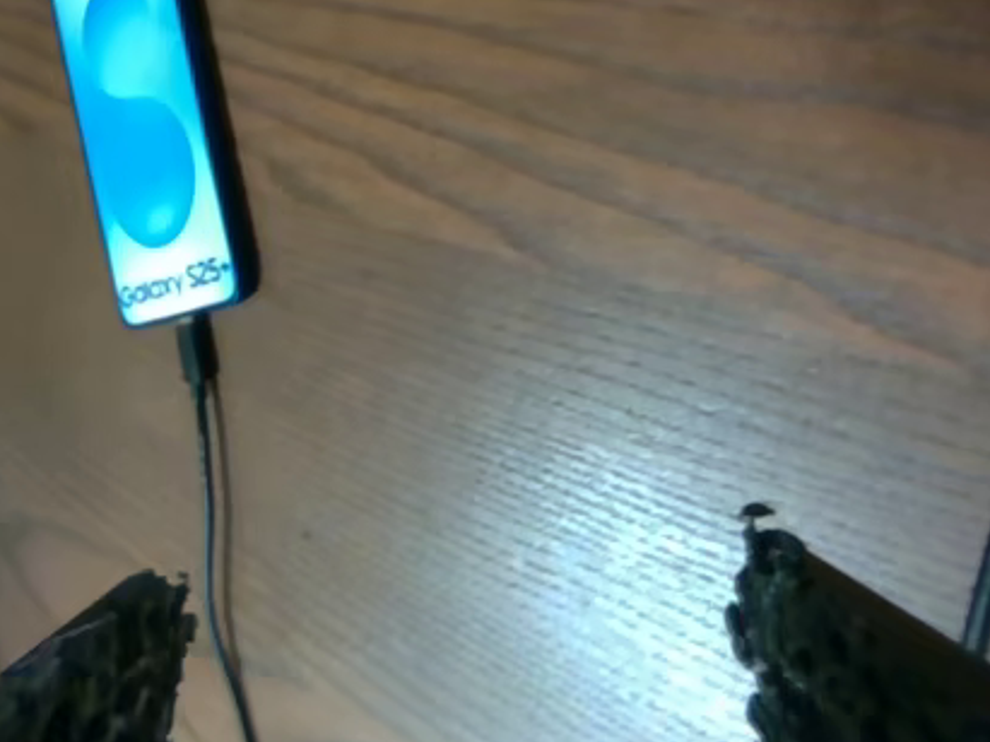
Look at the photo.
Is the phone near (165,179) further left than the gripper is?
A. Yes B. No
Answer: A
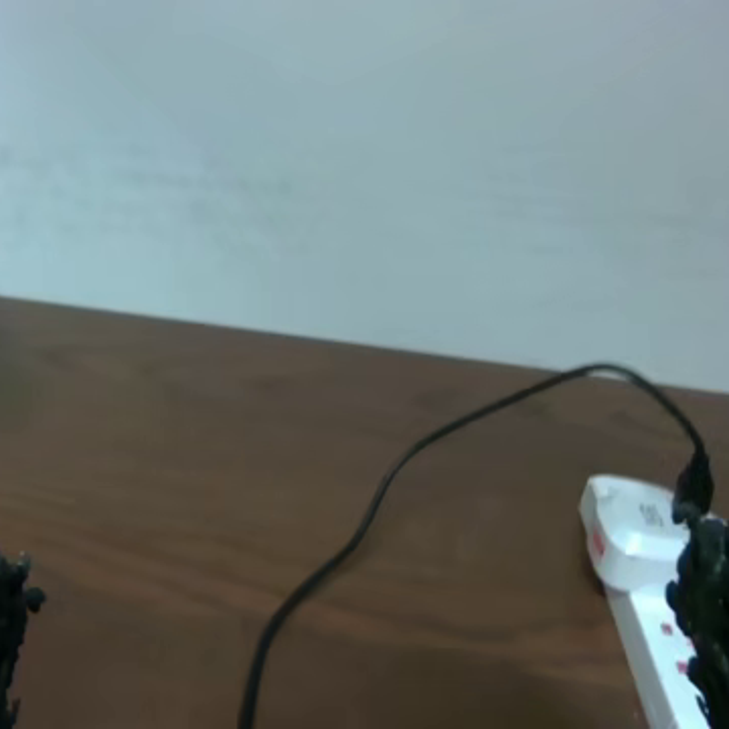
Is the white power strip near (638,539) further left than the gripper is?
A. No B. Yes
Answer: A
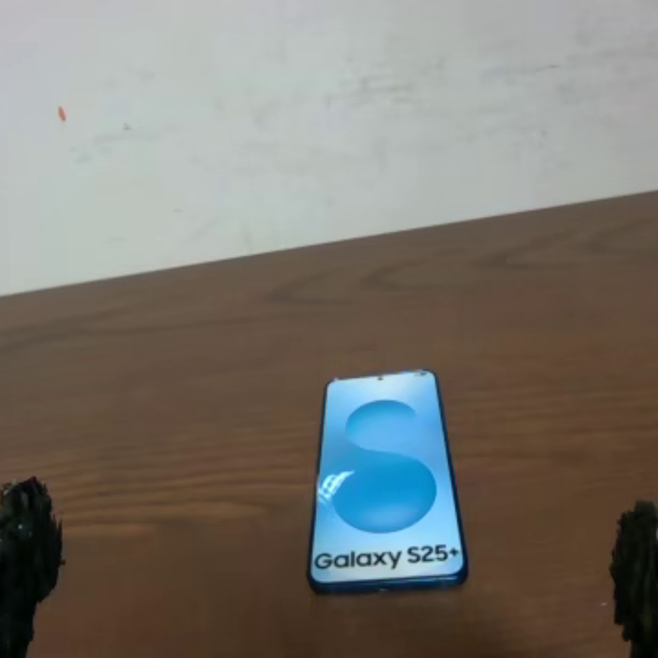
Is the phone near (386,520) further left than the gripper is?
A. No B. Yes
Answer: A
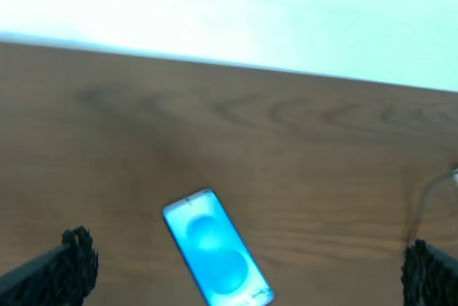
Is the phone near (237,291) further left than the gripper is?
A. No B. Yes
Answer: B
